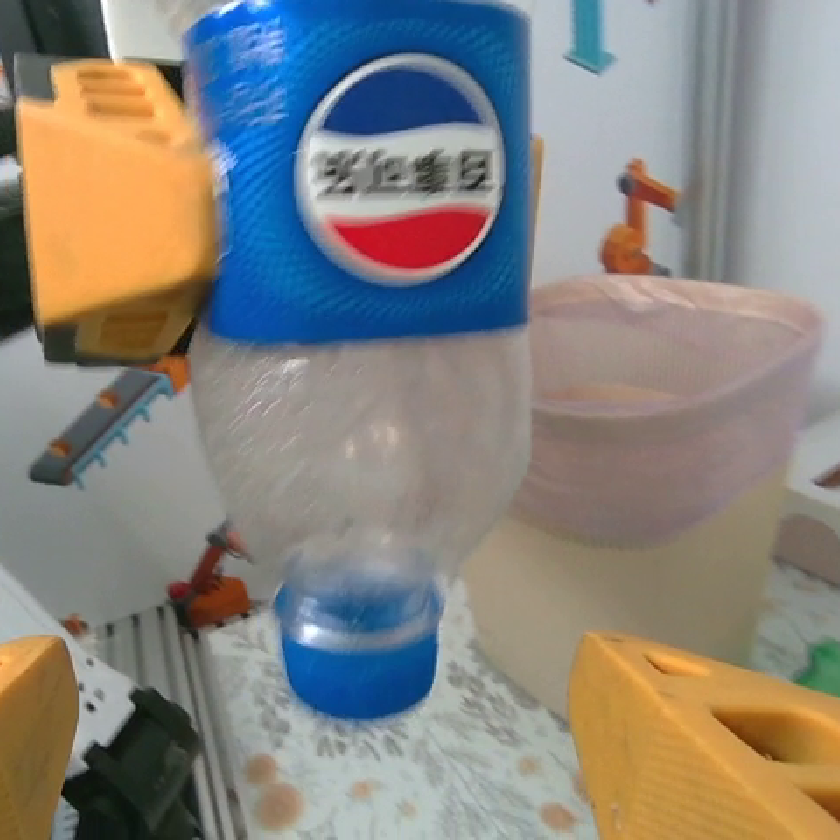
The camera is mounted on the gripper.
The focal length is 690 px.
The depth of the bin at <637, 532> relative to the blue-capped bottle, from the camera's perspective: farther.
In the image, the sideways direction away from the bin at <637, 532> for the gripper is left.
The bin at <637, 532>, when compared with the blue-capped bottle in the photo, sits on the right.
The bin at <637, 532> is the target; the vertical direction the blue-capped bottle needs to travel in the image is down.
